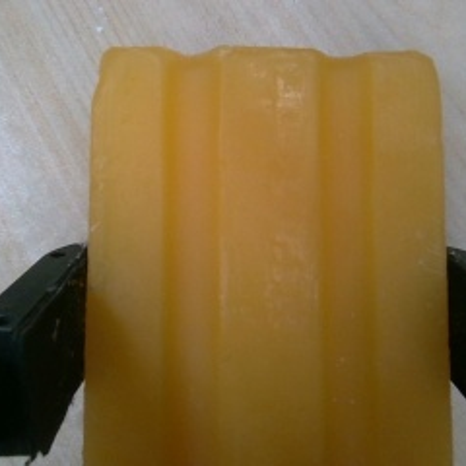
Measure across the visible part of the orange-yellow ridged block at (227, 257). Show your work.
Actual size ≈ 6.1 cm
Endpoints: (90, 257), (443, 257)
Size in the image = 443 − 90 = 353 px
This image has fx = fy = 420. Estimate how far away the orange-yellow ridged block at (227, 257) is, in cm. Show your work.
Depth = focal length × actual size / size in the image = 420 × 6.1 / 353 = 7.3 cm
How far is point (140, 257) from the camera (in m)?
0.072
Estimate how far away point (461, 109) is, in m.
0.114
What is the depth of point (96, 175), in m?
0.075
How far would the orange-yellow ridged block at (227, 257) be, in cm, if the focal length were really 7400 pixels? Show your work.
Depth = focal length × actual size / size in the image = 7400 × 6.1 / 353 = 127.9 cm
